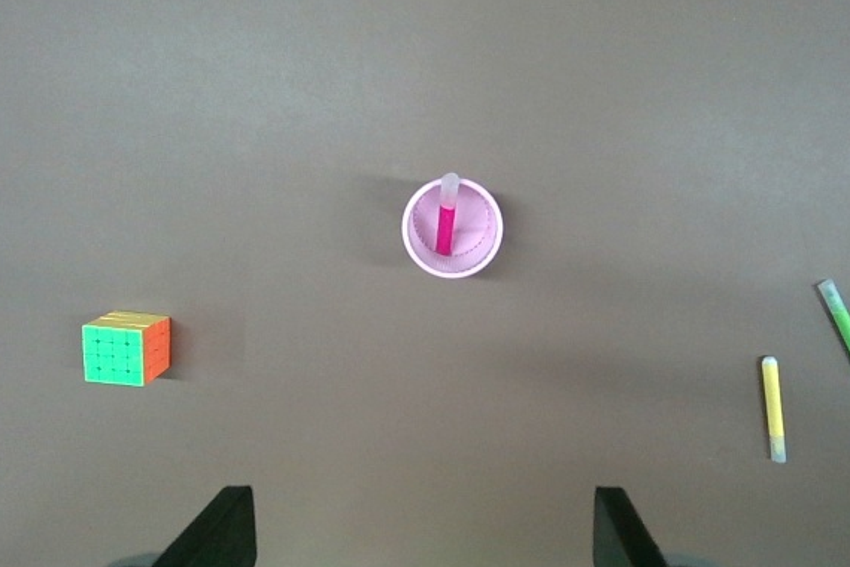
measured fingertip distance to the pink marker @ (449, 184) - 371 millimetres
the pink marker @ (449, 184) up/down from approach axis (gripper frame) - up: 135 millimetres
